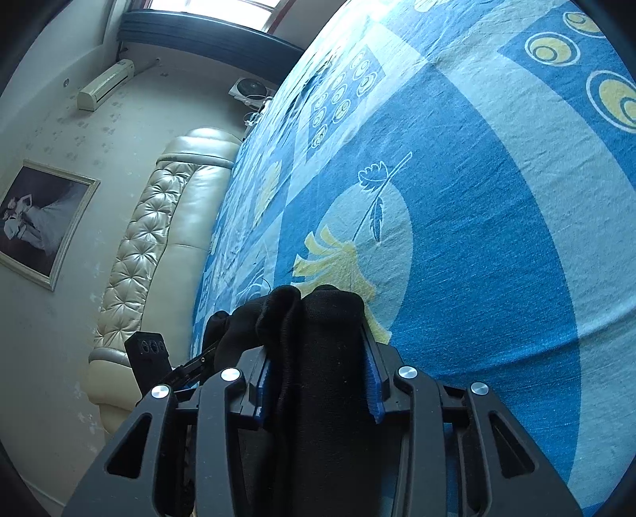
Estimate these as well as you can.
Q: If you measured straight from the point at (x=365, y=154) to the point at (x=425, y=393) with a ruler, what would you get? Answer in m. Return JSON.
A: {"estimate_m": 0.156}
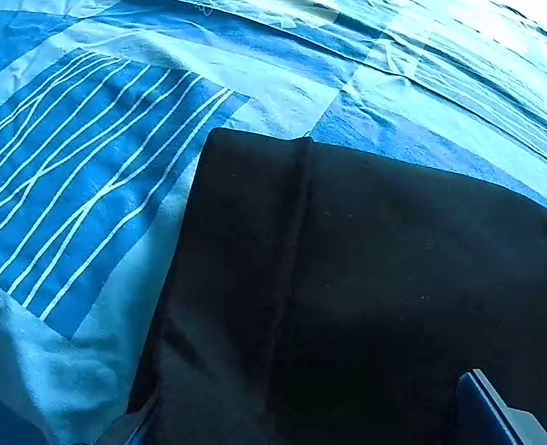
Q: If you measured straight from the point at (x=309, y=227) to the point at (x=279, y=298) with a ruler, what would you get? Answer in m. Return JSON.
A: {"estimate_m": 0.029}
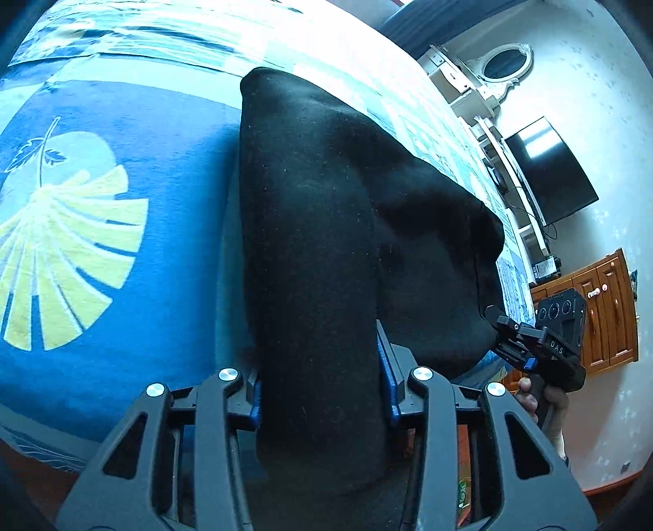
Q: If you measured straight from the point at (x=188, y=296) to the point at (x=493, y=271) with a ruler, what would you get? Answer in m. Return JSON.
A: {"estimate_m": 0.299}
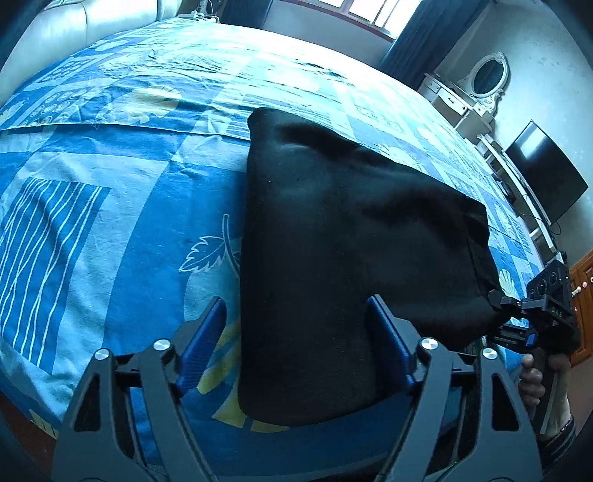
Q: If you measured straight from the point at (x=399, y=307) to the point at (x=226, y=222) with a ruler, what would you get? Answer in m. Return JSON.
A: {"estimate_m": 0.134}
